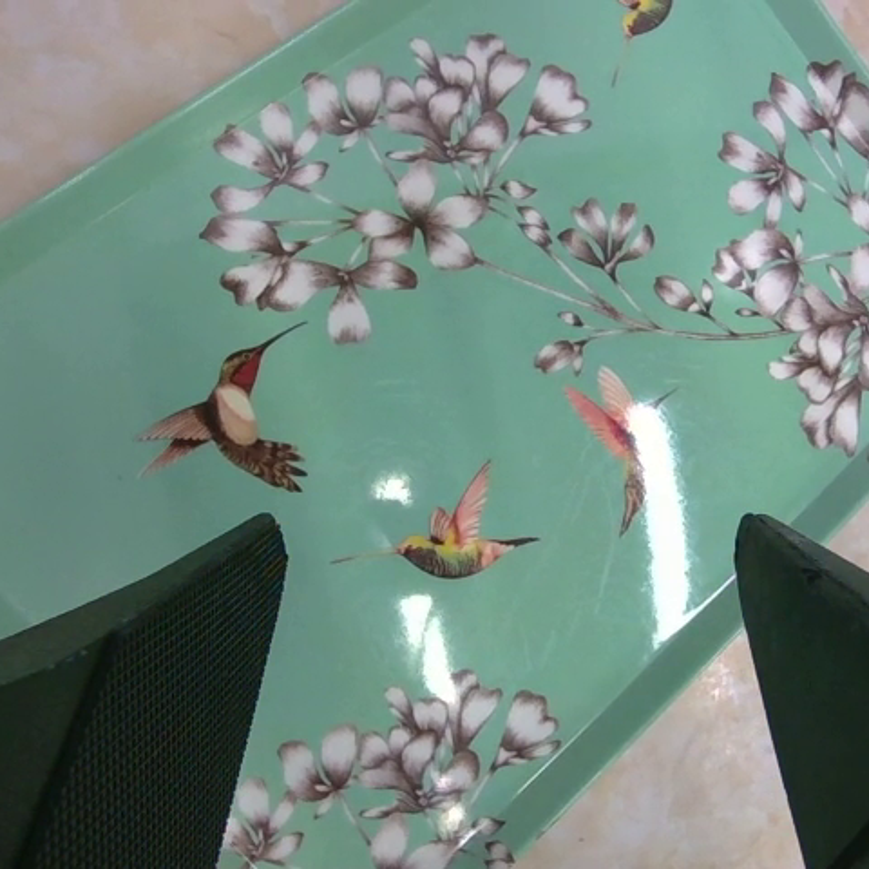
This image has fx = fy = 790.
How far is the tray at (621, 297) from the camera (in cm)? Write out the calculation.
True size: about 31.0 cm
Edges: (183, 109), (721, 647)
Apparent size = sqrt((721 - 183)^2 + (647 - 109)^2) = 761 px
Depth = focal length * true size / apparent size = 790 * 31.0 / 761 = 32.2 cm
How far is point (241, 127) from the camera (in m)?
0.313
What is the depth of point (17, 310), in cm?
28.8
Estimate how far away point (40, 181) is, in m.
0.296
